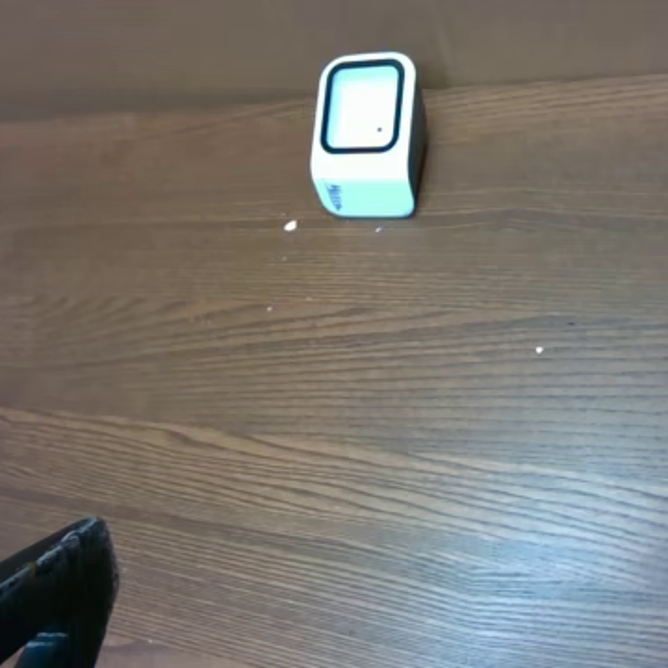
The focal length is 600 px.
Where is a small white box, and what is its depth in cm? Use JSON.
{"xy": [368, 127], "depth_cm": 51.5}
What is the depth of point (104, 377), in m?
0.558
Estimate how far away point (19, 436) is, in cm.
55.3
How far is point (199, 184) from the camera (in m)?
0.641
